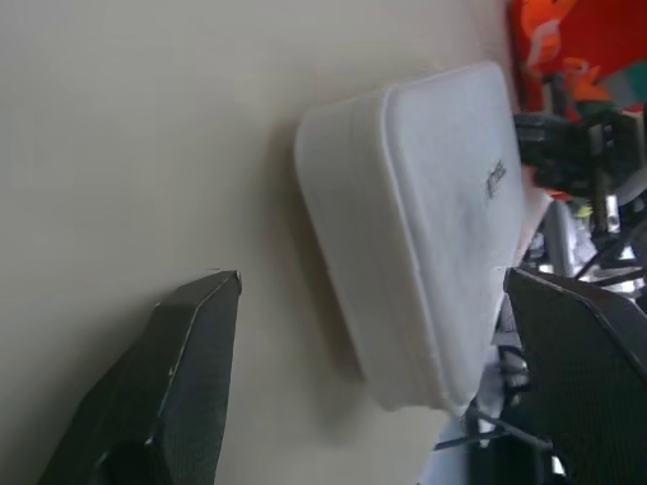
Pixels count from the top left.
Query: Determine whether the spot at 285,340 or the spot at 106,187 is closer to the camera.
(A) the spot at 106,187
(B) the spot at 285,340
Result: (A)
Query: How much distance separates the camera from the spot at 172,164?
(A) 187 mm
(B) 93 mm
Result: (B)
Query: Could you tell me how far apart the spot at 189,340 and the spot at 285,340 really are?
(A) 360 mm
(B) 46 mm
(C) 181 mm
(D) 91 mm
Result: (B)
